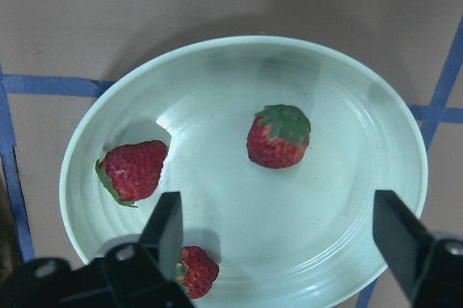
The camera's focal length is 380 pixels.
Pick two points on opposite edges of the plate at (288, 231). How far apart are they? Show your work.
True span ≈ 18.8 cm
Opposite edges: (61, 171), (427, 171)
Span in pixels = 427 − 61 = 366 px
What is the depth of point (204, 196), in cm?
22.3
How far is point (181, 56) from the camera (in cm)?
16.5
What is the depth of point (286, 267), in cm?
25.1
